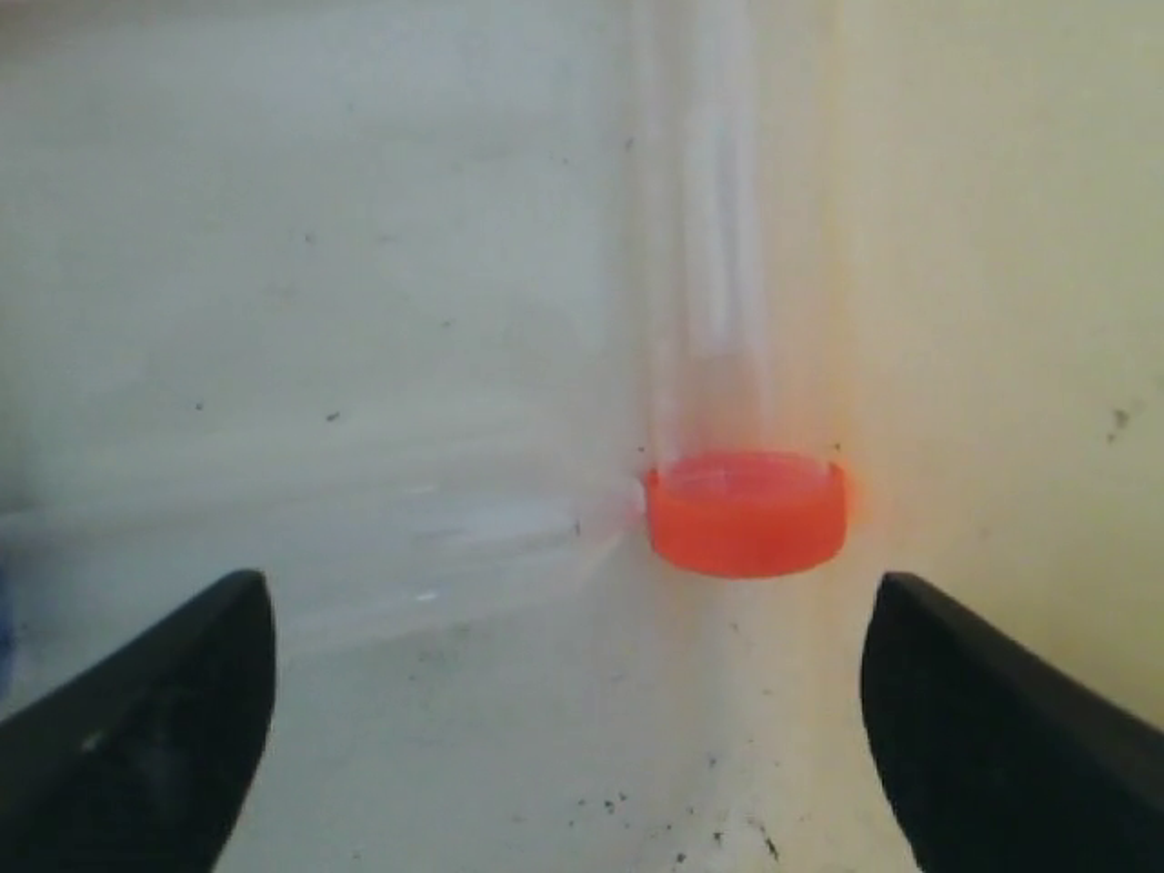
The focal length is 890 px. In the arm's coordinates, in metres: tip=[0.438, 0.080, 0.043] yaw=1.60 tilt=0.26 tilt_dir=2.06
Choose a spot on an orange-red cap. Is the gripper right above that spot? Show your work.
Orange-red cap: at (730, 513)
Where the gripper would land: (520, 530)
Offset right in the image ~ 0.034 m
Offset up in the image ~ 0.005 m
Image right, in the arm's axes = (cos(yaw), sin(yaw)) = (cos(1.60), sin(1.60)) = (-0.029, 1.000)
Image up, in the arm's axes = (-sin(yaw), cos(yaw)) = (-1.000, -0.029)
Move = offset right * image right + offset up * image up = 0.034 * (-0.029, 1.000) + 0.005 * (-1.000, -0.029) = (-0.006, 0.034) m
Goal = tip + move = (0.438, 0.080) + (-0.006, 0.034) = (0.432, 0.114) m
Distance to move = sqrt((-0.006)**2 + 0.034**2) = 0.035 m
Lined up (within 0.02 m)? 0.035 >= 0.02, so no
